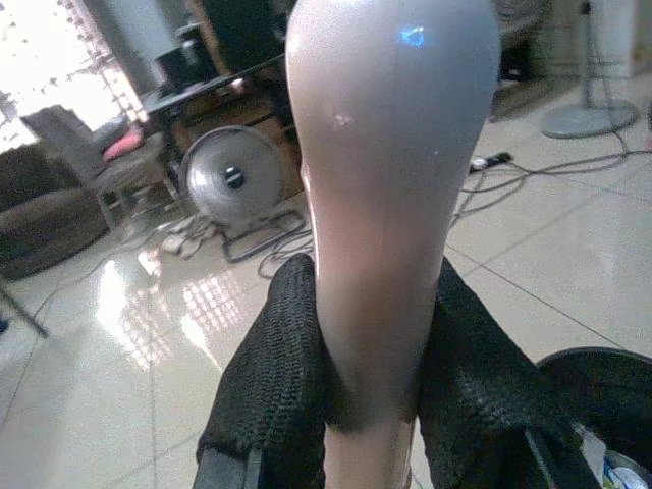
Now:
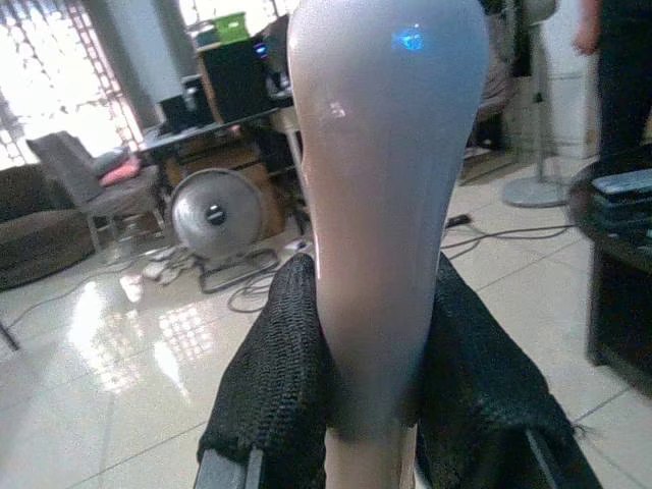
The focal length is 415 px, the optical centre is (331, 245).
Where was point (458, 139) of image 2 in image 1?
moved
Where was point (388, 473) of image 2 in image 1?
on the gripper
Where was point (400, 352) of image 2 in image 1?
on the gripper
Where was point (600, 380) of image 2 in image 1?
out of view
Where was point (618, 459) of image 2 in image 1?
out of view
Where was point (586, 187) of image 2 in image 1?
out of view
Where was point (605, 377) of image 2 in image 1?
out of view
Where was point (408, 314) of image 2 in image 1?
on the gripper
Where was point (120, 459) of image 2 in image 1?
[171, 446]
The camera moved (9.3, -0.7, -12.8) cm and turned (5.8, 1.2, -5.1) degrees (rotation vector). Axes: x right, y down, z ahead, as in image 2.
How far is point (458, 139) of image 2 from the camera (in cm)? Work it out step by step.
Match in image 1: it moved, so can't triangulate
Depth ~ 6.3 cm
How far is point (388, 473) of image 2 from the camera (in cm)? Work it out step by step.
Match in image 1: it moves with the camera, so can't triangulate
Depth ~ 8.8 cm
